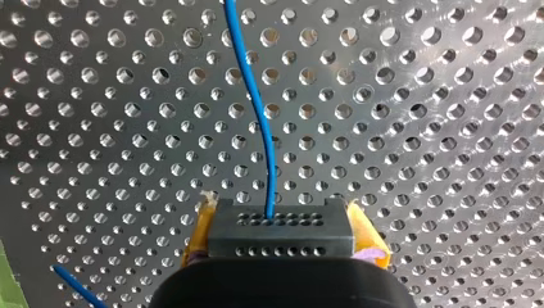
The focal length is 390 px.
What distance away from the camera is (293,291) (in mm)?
82

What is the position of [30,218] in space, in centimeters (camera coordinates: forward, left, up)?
(27.2, 17.1, -3.8)

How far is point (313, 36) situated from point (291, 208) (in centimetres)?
10.6

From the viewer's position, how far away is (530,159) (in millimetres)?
226

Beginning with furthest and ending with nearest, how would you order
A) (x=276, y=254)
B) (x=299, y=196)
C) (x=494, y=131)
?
(x=299, y=196), (x=494, y=131), (x=276, y=254)

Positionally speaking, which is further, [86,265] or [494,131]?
[86,265]

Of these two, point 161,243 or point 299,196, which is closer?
point 299,196

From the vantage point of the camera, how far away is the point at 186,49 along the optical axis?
0.667 feet

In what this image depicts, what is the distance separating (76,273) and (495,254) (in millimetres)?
306

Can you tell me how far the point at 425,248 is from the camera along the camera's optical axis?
268 mm

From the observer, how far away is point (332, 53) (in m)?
0.203

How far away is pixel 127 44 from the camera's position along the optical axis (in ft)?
0.670

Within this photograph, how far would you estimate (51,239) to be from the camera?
0.930ft

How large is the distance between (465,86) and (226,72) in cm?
12.7

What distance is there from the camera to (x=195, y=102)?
0.717 ft

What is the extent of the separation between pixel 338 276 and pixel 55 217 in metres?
0.248

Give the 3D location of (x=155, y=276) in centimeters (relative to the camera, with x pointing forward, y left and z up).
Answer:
(29.5, 9.0, -8.5)
